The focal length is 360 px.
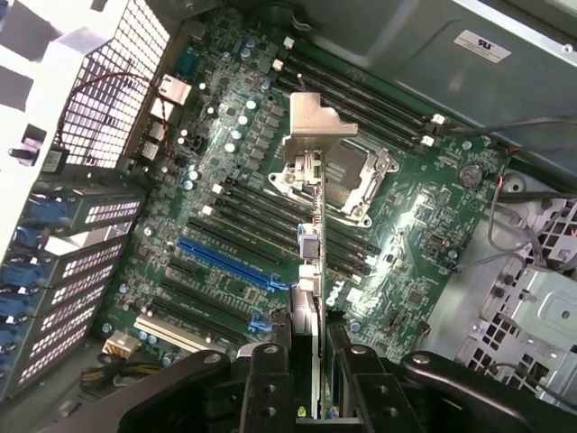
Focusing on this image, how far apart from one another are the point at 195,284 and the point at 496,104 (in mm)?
290

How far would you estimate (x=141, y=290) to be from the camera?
0.33 m

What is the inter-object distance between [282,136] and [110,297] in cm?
21.7

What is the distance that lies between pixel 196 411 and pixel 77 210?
16.4 cm

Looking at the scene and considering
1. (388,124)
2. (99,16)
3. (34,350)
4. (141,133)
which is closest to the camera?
(99,16)

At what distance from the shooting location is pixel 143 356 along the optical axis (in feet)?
1.08

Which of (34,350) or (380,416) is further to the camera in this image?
(34,350)

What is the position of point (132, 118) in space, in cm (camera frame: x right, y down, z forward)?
(-11.9, -7.8, 27.0)

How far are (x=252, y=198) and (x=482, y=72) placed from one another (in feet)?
0.65

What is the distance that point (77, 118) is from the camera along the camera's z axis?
0.672ft

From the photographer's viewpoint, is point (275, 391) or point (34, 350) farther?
point (34, 350)

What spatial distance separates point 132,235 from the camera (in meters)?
0.32

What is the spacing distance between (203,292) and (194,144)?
134mm

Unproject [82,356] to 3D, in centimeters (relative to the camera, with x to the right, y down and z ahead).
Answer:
(-17.8, 11.8, 30.5)

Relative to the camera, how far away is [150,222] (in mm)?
322

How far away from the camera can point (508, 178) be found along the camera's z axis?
0.34 metres

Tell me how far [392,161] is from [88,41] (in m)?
0.24

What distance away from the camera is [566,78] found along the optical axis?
7.86 inches

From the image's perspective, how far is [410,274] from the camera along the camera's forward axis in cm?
33.1

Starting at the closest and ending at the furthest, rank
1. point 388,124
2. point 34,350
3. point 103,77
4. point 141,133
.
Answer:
1. point 103,77
2. point 34,350
3. point 141,133
4. point 388,124

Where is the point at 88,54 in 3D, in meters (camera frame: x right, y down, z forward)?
(-0.095, -0.079, 0.167)

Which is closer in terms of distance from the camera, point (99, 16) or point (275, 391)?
point (275, 391)

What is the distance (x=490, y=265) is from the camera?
1.118 feet
